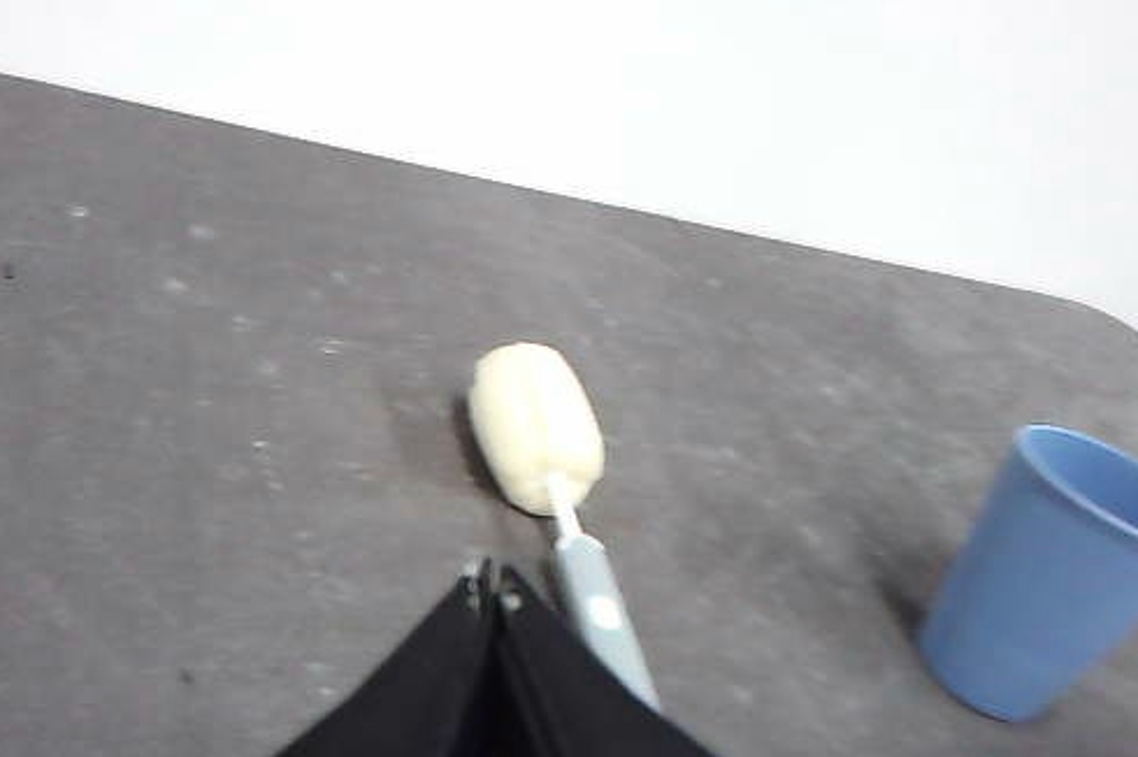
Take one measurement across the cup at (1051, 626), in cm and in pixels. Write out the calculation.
Physical size: about 12.6 cm
Edges: (1006, 718), (1133, 460)
Size in the image = sqrt((1133 - 1006)^2 + (718 - 460)^2) = 288 px
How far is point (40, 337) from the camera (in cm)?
45.8
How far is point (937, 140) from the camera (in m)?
0.914
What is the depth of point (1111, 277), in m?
1.057
